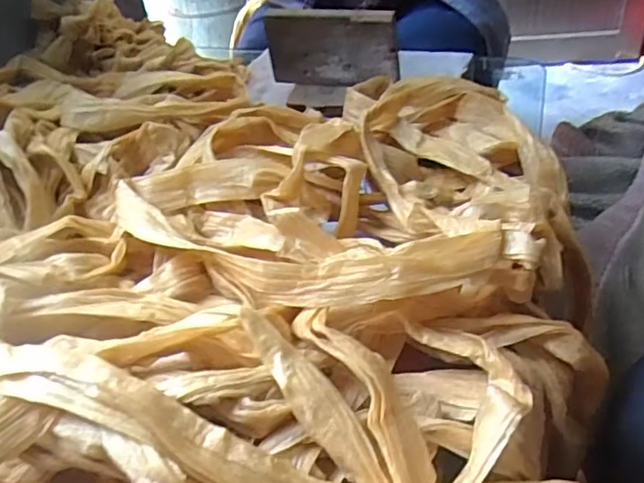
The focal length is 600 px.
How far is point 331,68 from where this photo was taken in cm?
61.2

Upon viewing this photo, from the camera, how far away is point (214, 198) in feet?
1.402

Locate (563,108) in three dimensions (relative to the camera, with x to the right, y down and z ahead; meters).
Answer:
(0.625, -0.346, 1.589)

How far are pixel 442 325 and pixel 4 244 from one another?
266mm

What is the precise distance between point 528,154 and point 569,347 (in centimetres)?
17.0

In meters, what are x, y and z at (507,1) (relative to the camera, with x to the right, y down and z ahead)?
(0.473, -0.616, 1.554)

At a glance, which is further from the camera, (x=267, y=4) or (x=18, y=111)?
(x=267, y=4)

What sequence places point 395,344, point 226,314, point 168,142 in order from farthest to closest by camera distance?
point 168,142 > point 395,344 > point 226,314

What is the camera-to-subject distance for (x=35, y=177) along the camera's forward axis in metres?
0.421

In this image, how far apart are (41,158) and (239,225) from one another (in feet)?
0.532

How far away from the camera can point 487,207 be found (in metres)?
0.399

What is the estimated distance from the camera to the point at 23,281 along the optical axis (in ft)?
1.098

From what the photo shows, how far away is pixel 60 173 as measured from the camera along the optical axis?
44.9 centimetres

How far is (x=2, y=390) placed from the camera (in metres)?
0.270

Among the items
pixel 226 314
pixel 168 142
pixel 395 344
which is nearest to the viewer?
pixel 226 314

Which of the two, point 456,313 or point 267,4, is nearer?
point 456,313

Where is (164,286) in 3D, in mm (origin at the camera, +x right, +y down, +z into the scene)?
(-96, 28, 362)

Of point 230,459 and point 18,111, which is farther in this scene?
point 18,111

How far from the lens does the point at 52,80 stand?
52.3 centimetres

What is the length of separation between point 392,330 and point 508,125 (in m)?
0.236

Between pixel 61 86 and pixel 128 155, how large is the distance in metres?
0.117

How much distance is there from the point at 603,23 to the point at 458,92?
4.518 ft

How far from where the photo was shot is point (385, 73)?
1.958ft
